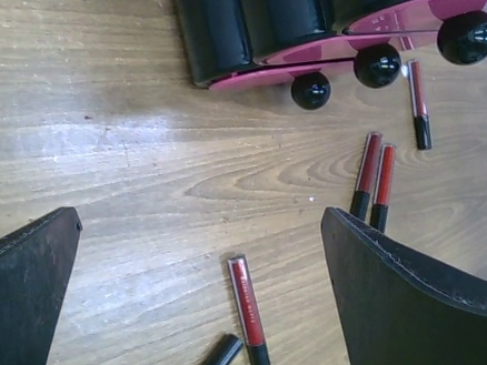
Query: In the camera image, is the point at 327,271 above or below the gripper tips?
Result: The point at 327,271 appears below the gripper tips in the camera image.
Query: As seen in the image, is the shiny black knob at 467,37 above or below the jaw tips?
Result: The shiny black knob at 467,37 appears above the jaw tips in the image.
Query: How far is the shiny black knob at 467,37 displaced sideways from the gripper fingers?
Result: It comes to 14.2 cm to the right.
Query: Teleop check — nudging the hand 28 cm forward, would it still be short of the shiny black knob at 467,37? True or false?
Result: False.
